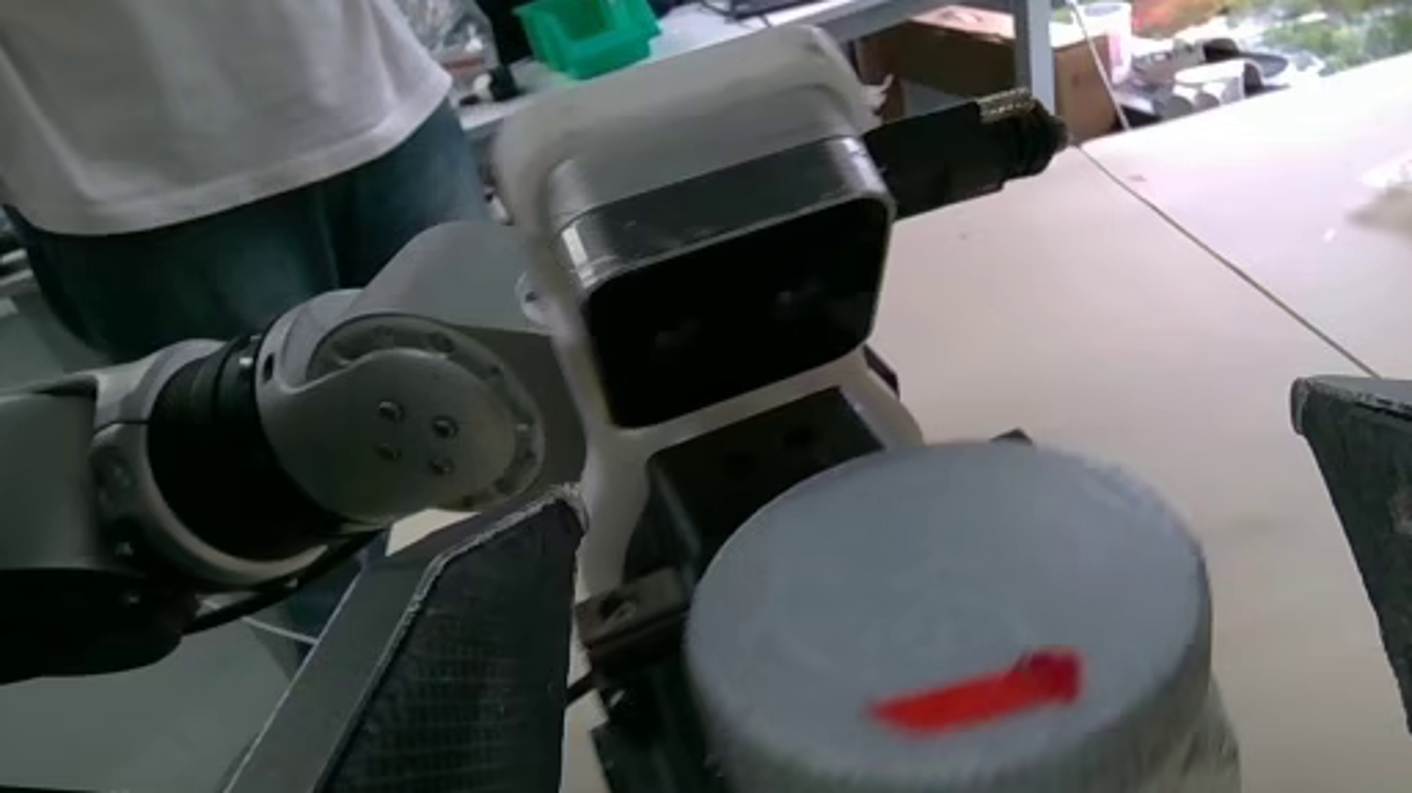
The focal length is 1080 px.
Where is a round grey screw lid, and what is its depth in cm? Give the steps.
Pixel: (871, 618)
Edges: (686, 647), (1206, 647)
Size in the image = 1206 - 686 = 520 px
Real size ≈ 4.4 cm
Distance from the camera = focal length · real size / size in the image = 1080 · 4.4 / 520 = 9.1 cm
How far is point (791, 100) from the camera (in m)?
0.12
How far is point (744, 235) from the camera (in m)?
0.12
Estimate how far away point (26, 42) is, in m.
0.83
